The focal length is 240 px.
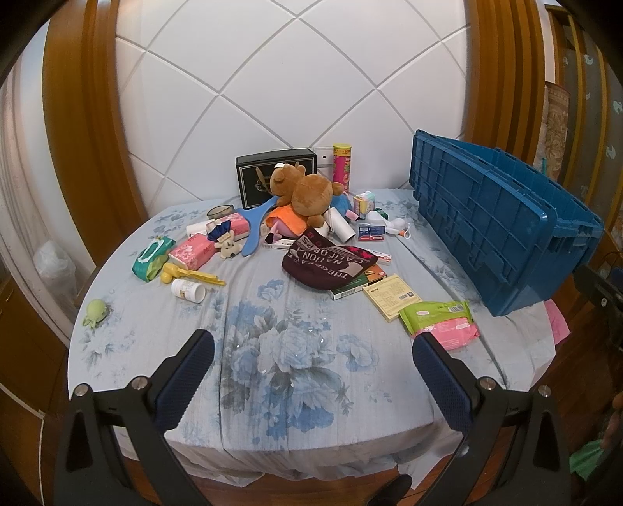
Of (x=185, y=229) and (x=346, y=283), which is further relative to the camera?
(x=185, y=229)

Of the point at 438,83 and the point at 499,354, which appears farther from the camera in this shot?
the point at 438,83

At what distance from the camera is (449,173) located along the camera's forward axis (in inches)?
20.19

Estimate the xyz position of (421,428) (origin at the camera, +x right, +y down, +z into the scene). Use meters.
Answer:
(0.187, 0.280, 0.301)

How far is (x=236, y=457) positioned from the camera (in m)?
0.285

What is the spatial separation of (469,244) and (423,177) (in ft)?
0.897

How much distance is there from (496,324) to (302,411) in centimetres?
47.3

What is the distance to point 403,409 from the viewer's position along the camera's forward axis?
1.066 ft

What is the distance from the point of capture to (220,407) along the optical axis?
332 millimetres

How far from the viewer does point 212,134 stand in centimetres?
78.4

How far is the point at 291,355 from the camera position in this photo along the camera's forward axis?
0.417 m

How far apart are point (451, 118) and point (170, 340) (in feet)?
4.240

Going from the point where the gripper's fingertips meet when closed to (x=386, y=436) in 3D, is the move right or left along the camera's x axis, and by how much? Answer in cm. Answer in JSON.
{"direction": "right", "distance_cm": 12.0}

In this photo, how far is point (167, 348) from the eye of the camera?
41.3 cm

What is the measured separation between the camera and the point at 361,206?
2.374 ft

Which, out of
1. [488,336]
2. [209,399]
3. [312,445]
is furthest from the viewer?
[488,336]

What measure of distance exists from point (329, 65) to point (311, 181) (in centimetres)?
51.8

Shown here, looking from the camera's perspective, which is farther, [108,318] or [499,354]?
[108,318]

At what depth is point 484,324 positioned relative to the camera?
1.427 ft

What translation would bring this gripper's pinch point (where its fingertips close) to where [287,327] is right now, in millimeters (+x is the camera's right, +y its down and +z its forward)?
(-45, 93, 335)

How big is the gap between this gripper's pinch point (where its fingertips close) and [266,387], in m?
0.305

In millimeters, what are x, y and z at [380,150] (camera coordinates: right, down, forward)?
(294, -471, 899)

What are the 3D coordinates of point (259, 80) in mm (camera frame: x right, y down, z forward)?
(-188, -668, 674)

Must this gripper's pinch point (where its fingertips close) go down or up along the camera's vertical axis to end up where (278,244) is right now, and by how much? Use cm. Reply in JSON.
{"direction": "up", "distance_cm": 8.6}

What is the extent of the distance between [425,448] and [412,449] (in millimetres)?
28

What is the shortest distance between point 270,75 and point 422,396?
1.031 metres

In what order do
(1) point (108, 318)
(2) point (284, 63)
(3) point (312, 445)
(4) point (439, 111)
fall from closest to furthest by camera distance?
(3) point (312, 445) → (1) point (108, 318) → (2) point (284, 63) → (4) point (439, 111)
